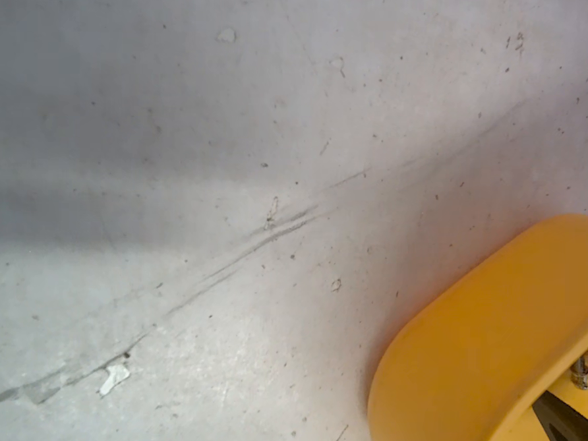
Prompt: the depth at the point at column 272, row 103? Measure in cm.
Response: 13.4 cm from the camera.

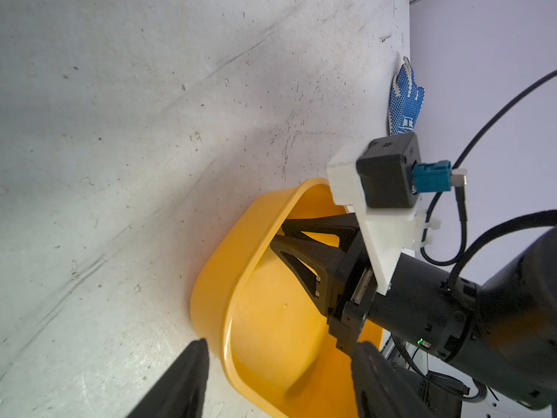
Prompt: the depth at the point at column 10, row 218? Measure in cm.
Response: 12.7 cm from the camera.

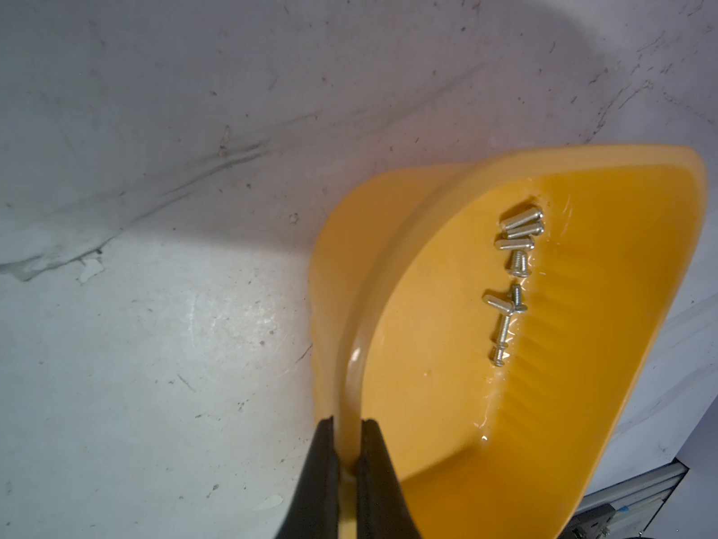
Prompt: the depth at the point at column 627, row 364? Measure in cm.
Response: 15.8 cm from the camera.

